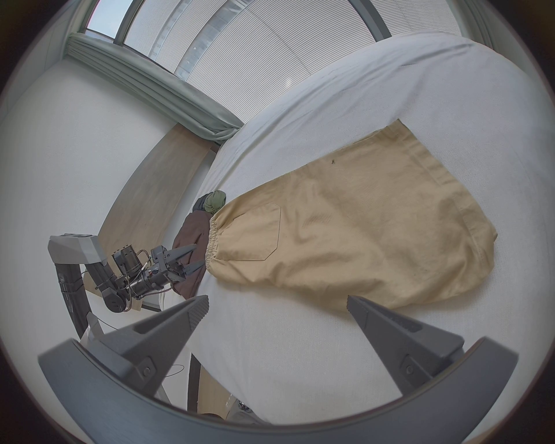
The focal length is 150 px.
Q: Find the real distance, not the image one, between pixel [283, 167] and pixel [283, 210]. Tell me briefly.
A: ~149mm
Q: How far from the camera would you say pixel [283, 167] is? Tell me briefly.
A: Approximately 371mm.
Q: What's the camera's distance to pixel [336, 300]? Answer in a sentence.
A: Its depth is about 155mm.
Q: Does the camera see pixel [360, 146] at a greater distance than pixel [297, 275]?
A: Yes.
